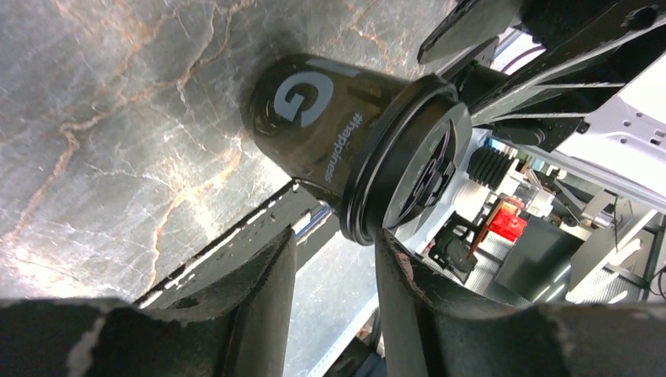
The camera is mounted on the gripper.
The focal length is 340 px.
From the camera's point of view, which is nearer: the surface at (225, 176) or the surface at (187, 154)?
Answer: The surface at (187, 154).
Need depth of the surface at (440, 169) from the camera.
Answer: 17.5cm.
Next, the distance between the surface at (187, 154) and the surface at (413, 302).
Answer: 14.8cm.
Is the surface at (8, 233) or the surface at (547, 35) the nearer one?
Answer: The surface at (8, 233).
